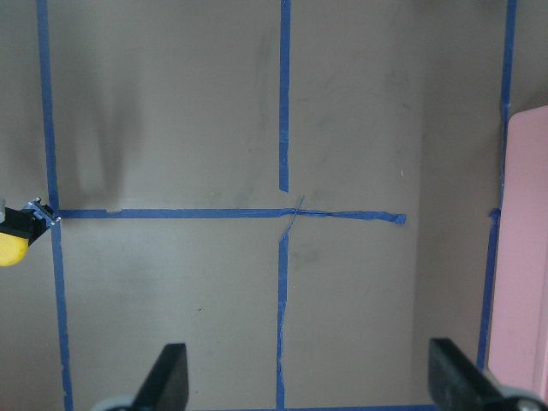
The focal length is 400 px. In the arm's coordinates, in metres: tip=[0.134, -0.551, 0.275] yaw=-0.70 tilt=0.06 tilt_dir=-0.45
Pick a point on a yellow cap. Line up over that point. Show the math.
Yellow cap: at (14, 247)
Spot straight below the gripper: (274, 238)
Offset right in the picture ≈ -0.229 m
Offset up in the picture ≈ 0.012 m, after correcting for the viewing angle (in raw pixels, the point is below the landing spot)
Picture right, in the arm's axes = (cos(yaw), sin(yaw)) = (cos(-0.70), sin(-0.70)) = (0.765, -0.644)
Picture up, in the arm's axes = (-sin(yaw), cos(yaw)) = (0.644, 0.765)
Move = offset right × picture right + offset up × picture up = -0.229 × (0.765, -0.644) + 0.012 × (0.644, 0.765) = (-0.167, 0.157) m
Target = tip + move = (0.134, -0.551) + (-0.167, 0.157) = (-0.033, -0.394) m
Length of the move = √((-0.167)² + 0.157²) = 0.229 m
Already lined up (within 0.02 m)? 0.229 ≥ 0.02, so no
